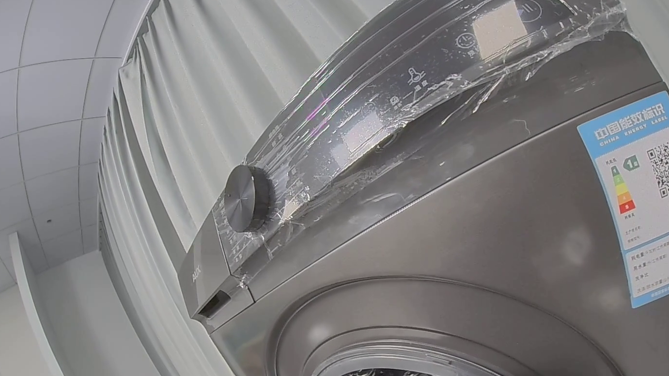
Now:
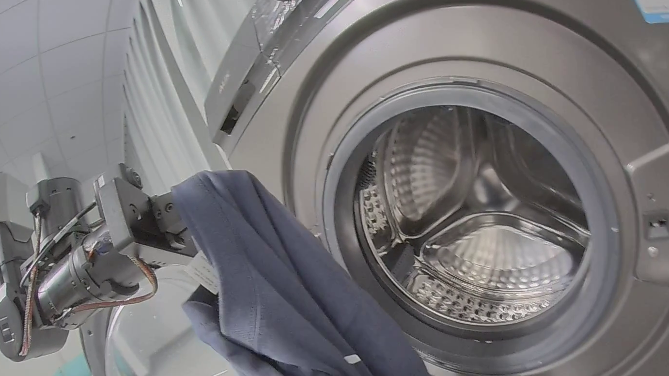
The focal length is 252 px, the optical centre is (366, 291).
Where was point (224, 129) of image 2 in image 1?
[204, 312]
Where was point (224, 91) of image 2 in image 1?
[198, 282]
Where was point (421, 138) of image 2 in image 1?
hidden
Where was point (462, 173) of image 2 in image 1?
hidden
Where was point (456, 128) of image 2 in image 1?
hidden
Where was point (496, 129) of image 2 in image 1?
hidden
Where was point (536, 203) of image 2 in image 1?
hidden
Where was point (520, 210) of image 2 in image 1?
hidden
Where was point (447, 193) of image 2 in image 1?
hidden
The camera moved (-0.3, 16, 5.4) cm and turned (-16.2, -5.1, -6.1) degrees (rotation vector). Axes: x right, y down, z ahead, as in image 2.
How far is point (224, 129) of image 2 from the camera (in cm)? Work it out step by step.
Same point in image 1: (204, 312)
Lens distortion: too large to triangulate
Estimated depth ≈ 32.4 cm
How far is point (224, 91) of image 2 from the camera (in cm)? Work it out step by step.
Same point in image 1: (198, 282)
Lens distortion: too large to triangulate
Estimated depth ≈ 27.4 cm
